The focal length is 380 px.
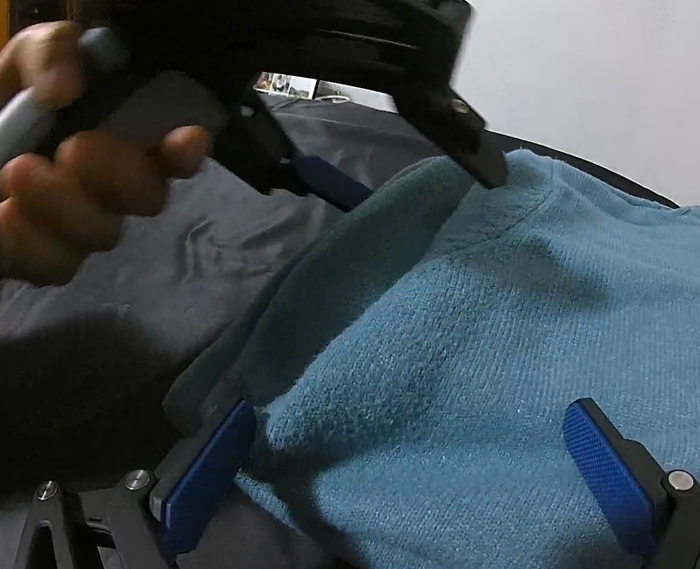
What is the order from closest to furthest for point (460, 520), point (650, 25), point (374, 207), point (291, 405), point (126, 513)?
point (126, 513) < point (460, 520) < point (291, 405) < point (374, 207) < point (650, 25)

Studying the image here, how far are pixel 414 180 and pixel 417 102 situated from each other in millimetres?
58

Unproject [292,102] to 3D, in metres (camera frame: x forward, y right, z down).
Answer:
(0.449, -0.083, -0.239)

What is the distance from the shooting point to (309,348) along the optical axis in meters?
0.13

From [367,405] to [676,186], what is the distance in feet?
2.87

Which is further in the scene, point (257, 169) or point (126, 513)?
point (257, 169)

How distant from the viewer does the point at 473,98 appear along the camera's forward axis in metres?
0.81

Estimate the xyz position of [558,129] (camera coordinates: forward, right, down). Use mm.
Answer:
(703, 463, -362)

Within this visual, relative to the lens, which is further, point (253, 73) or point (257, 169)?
point (257, 169)

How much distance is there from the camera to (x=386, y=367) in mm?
107

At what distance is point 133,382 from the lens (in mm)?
148

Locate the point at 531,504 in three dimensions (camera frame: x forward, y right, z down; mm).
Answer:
(80, 48, 61)

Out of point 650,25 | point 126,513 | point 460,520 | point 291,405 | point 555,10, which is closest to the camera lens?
point 126,513

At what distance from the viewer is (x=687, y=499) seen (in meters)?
0.04

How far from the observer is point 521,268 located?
0.14 m

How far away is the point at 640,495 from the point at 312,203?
237mm

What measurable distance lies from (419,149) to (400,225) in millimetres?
217

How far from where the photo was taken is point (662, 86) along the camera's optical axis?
48.0 cm

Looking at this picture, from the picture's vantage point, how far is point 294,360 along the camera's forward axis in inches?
4.89

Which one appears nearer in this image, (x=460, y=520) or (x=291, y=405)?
(x=460, y=520)

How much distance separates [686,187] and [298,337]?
88.2cm

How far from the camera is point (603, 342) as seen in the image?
118mm

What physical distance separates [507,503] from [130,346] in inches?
6.82
